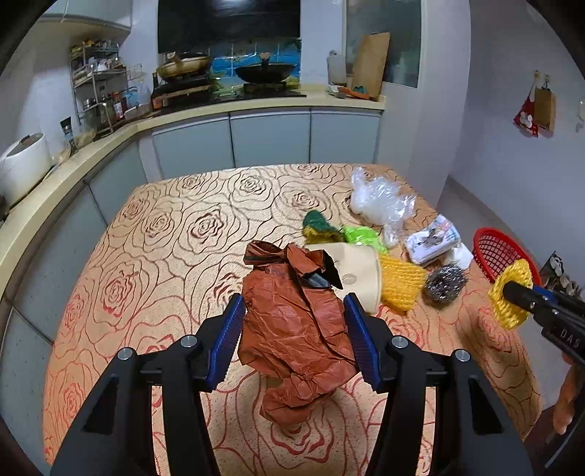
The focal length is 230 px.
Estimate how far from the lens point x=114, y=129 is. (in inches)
29.0 inches.
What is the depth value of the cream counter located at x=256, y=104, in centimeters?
82.5 centimeters.
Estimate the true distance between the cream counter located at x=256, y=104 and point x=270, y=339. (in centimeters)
97.5 centimeters.
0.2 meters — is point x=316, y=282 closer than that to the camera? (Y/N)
Y.
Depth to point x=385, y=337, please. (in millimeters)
78 millimeters.
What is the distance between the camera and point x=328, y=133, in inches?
38.5 inches.
